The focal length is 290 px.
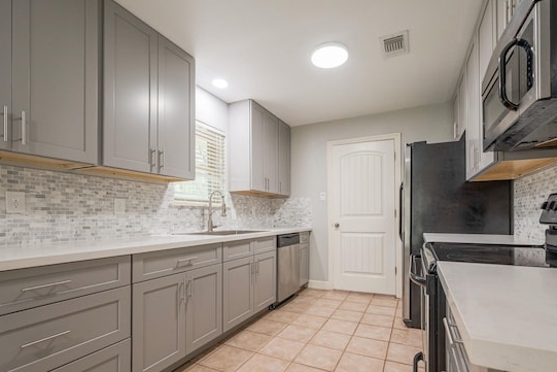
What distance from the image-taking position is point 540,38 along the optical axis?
0.79 metres

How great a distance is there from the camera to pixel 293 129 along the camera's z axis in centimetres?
429

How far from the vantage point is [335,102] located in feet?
11.0

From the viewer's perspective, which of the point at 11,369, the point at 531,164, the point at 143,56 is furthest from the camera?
the point at 143,56

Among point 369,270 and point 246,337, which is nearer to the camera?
point 246,337

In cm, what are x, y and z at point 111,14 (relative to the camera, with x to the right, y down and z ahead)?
(-100, -102, 176)

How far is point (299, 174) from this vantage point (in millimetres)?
4204

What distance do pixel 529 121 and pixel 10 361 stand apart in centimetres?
203

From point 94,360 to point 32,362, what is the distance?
26cm

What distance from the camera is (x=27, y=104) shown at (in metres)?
1.38

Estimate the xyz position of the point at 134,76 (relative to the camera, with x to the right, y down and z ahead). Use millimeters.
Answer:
(-936, -710, 1911)

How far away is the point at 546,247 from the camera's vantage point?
133 cm

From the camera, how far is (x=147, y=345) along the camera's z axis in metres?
1.63

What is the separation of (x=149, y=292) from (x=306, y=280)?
103 inches

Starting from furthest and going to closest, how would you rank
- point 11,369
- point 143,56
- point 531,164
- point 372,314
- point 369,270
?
1. point 369,270
2. point 372,314
3. point 143,56
4. point 531,164
5. point 11,369

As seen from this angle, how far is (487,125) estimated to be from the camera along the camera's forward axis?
1.31 meters

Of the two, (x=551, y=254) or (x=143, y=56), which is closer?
(x=551, y=254)

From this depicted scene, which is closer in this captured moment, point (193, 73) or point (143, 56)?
point (143, 56)

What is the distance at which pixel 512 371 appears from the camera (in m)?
0.39

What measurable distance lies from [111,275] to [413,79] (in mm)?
2906

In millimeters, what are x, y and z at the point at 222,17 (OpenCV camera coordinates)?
(-359, -1097, 1900)

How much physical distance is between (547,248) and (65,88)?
2.49 metres

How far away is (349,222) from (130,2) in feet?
10.4
